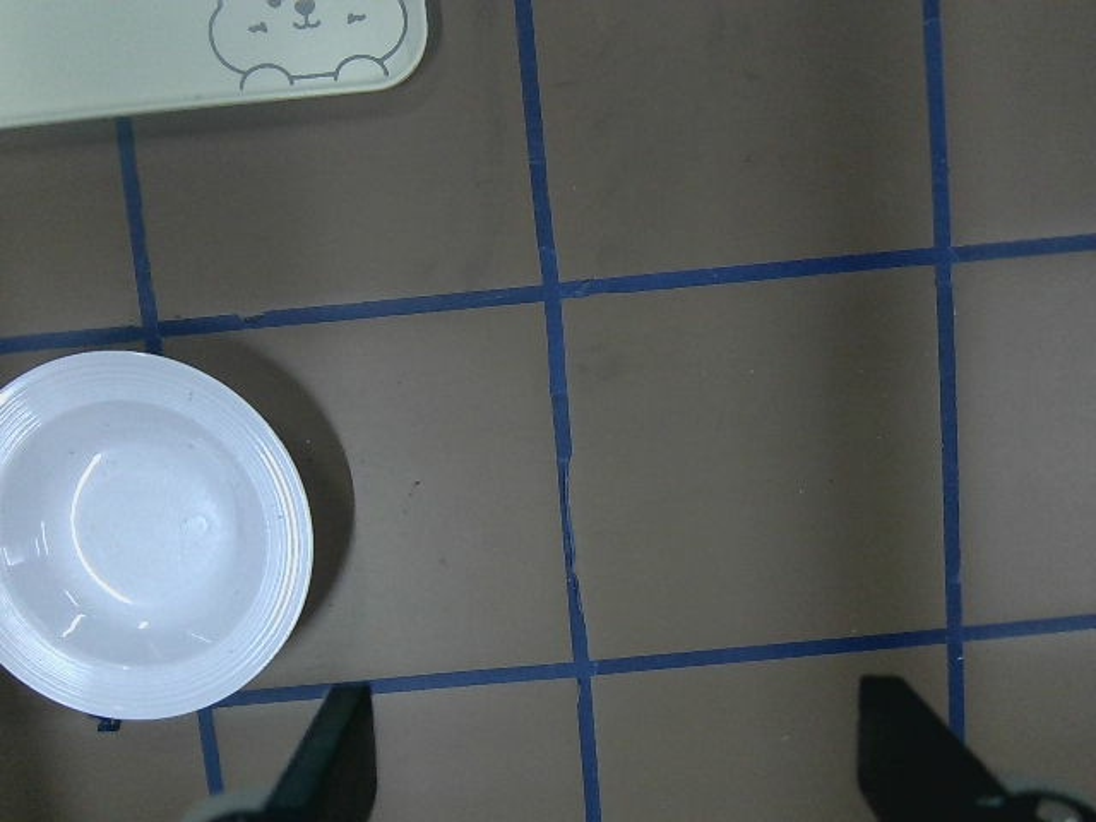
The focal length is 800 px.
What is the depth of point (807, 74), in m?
0.47
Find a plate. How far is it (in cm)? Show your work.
Pixel: (144, 533)
Edge pixels: (157, 357), (157, 718)
Apparent span = 718 − 357 = 361 px
Actual span ≈ 21.8 cm
Depth = focal length × actual span ÷ apparent span = 800 × 21.8 ÷ 361 = 48.3 cm
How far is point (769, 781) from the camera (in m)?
0.52
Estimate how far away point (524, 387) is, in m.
0.49
